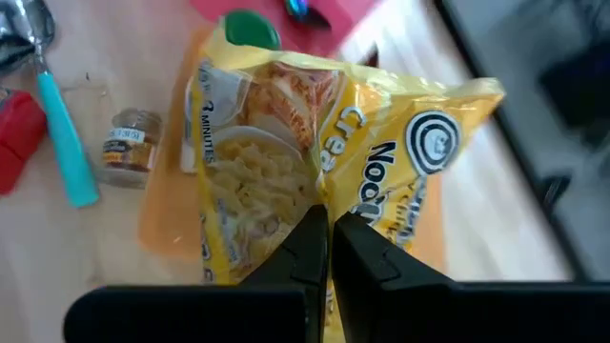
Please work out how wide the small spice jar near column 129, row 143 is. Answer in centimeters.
3.5

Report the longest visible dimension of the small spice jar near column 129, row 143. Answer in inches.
2.5

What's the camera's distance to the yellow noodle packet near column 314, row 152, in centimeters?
10.4

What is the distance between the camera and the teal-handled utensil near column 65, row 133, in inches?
9.2

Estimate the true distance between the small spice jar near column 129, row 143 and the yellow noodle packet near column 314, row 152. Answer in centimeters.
17.9

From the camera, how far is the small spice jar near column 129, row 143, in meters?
0.225

